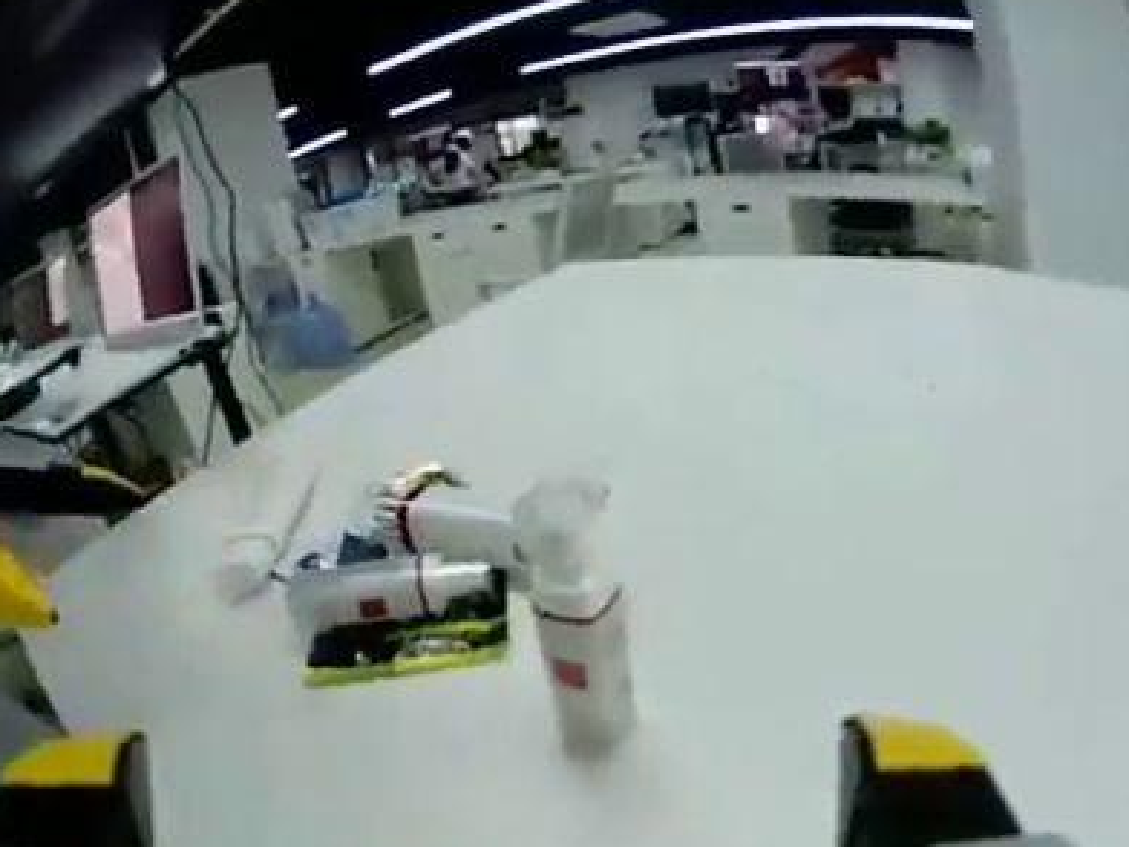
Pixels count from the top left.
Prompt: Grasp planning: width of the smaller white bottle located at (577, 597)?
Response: about 3.1 cm

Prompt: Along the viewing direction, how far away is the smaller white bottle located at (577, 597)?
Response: about 20.1 cm

